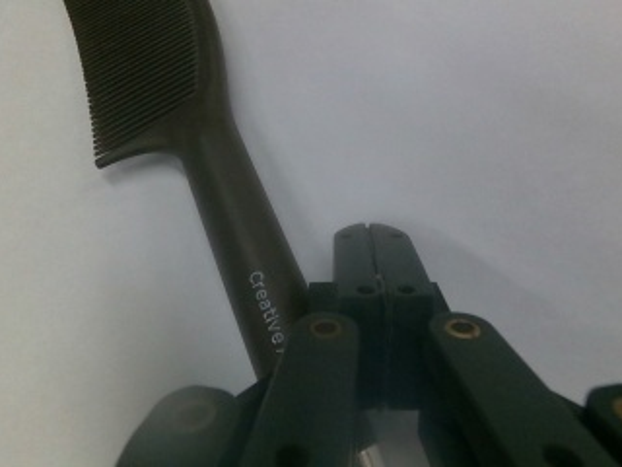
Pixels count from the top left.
(1) Say which is nearer to the lens: pixel column 205, row 191 or pixel column 609, row 405.
Solution: Pixel column 609, row 405.
(2) What distance separates the comb near column 210, row 154 from the camera?
Solution: 122 mm.
(3) Find the depth of pixel column 401, row 288.
Solution: 78 mm.
(4) Is pixel column 582, row 144 less than 60 mm from the camera? True or false?
Solution: False.
